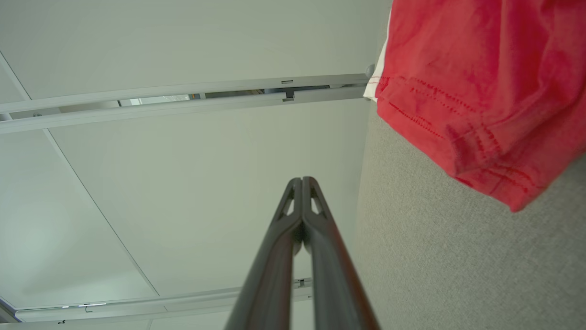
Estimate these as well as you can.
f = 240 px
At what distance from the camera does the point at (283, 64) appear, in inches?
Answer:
27.2 inches or so.
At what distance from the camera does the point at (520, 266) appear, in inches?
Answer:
6.0 inches or so.
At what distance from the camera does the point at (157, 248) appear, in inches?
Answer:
42.1 inches or so.
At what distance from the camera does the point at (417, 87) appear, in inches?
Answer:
5.4 inches or so.
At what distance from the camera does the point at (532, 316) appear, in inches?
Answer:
5.7 inches or so.
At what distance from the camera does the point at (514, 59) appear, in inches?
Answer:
3.6 inches or so.
